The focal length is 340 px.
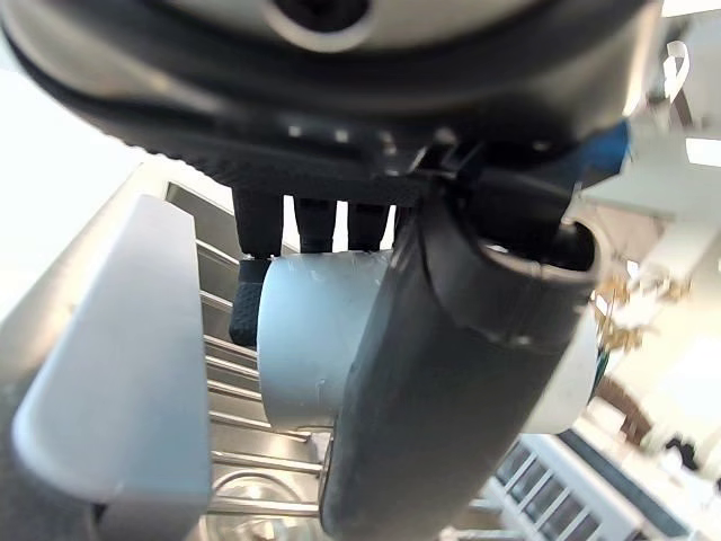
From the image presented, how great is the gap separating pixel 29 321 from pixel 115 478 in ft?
0.265

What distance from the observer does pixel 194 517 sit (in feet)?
0.237

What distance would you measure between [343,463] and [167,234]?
0.135 meters

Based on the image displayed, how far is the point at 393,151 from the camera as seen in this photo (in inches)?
1.99

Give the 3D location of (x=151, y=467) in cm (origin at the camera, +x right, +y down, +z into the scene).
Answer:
(-4.6, 3.8, 7.0)

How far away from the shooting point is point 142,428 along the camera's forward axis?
0.245ft

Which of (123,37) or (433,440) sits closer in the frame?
(123,37)

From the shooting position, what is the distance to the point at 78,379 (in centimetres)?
7.5

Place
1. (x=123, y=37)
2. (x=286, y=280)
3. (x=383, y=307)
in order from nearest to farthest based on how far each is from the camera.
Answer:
1. (x=123, y=37)
2. (x=383, y=307)
3. (x=286, y=280)

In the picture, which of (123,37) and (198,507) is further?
(198,507)

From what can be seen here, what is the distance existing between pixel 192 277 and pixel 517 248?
0.126 m

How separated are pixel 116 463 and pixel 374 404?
5.2cm

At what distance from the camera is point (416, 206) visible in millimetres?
62

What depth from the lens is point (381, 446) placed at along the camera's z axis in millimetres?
70

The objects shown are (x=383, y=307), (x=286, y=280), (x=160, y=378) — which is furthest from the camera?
(x=286, y=280)

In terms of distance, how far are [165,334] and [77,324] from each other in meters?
0.020

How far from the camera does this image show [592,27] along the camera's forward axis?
39mm

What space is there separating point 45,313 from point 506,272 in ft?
0.476

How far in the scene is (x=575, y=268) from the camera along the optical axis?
5.4cm

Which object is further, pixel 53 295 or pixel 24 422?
pixel 53 295

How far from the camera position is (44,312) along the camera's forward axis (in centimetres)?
11.5

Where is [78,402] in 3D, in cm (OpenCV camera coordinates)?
(-6.2, 2.5, 7.2)

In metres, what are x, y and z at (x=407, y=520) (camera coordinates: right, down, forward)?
(0.008, 0.056, 0.080)
